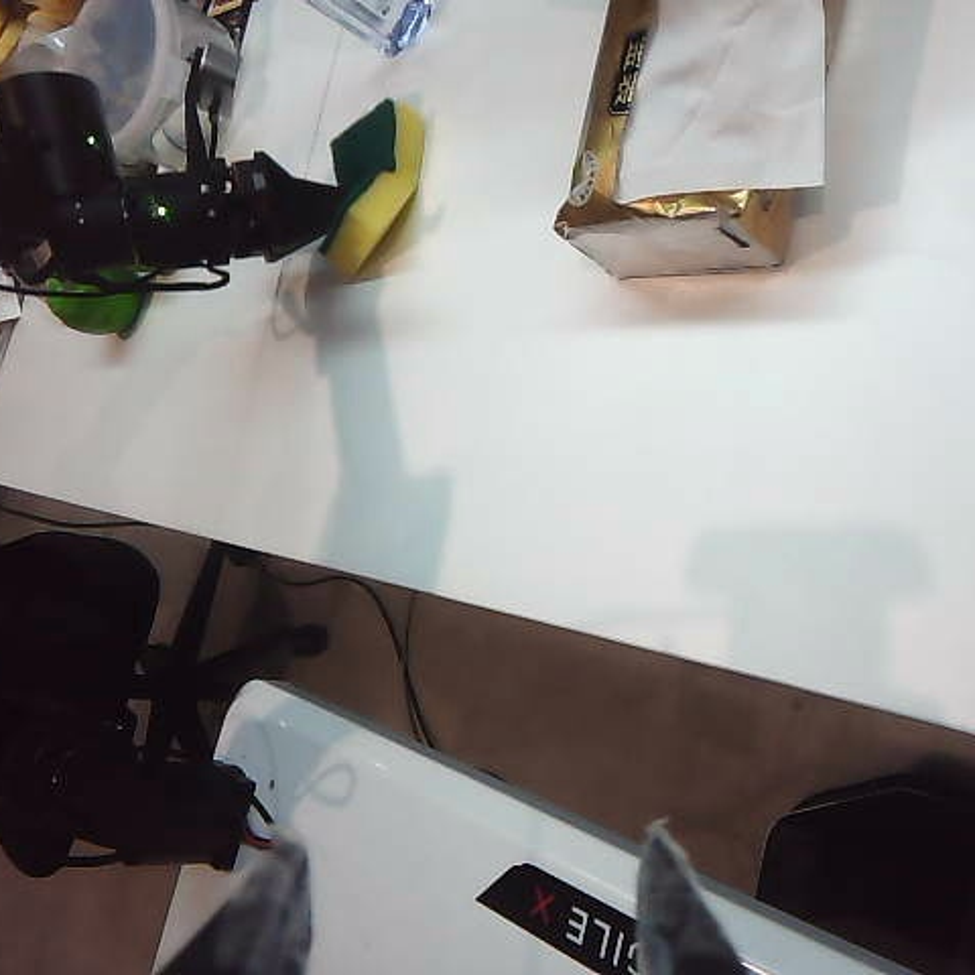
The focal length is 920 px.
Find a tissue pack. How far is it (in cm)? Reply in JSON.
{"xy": [701, 232], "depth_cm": 39.2}
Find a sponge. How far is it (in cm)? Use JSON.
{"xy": [380, 151], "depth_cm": 60.7}
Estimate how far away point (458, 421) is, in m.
0.540
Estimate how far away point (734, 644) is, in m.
0.384
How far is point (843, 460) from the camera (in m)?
0.369
